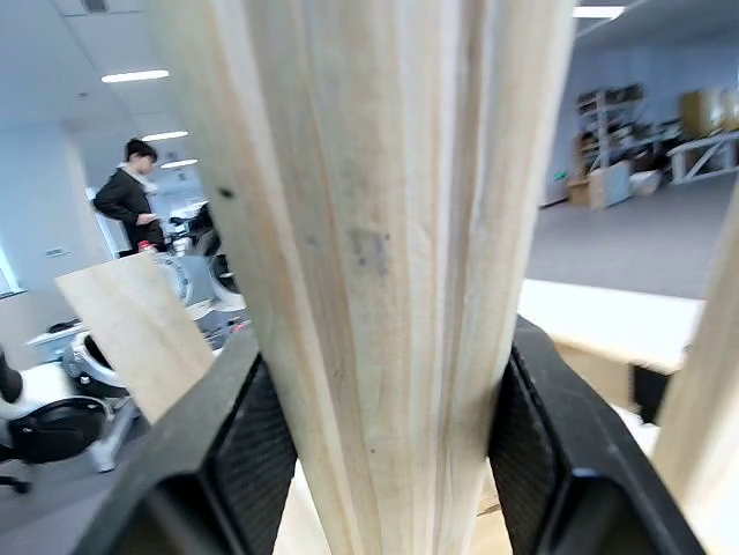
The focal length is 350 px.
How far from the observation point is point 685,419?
0.485ft

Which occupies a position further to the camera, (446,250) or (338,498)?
(338,498)

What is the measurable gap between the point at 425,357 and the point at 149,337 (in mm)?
222

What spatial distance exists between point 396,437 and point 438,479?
1.8 cm

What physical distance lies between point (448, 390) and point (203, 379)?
4.5 cm

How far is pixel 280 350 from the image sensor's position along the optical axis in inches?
2.42

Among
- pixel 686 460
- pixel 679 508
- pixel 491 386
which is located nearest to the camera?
pixel 679 508

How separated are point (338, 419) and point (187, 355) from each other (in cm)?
20.5

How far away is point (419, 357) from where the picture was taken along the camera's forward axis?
0.197 ft

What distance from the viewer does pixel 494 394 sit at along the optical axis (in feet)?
0.223

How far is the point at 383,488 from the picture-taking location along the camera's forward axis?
0.252 feet

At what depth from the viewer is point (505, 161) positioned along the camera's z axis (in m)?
0.049

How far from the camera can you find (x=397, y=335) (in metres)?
0.058

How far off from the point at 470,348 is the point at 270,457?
0.143 ft

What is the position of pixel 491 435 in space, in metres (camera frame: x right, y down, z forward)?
(0.024, 0.031, 0.077)

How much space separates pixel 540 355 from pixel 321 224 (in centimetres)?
4.8

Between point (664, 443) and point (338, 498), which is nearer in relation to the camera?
point (338, 498)

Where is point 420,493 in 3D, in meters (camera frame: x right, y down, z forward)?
(0.008, 0.044, 0.079)

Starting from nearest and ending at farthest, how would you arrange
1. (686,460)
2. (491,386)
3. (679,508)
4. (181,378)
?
(679,508), (491,386), (686,460), (181,378)

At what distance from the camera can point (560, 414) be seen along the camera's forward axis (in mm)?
55

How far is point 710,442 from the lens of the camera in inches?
5.59

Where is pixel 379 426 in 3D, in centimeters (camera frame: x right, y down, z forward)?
(-0.1, 2.5, 6.7)

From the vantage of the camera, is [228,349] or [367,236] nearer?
[367,236]
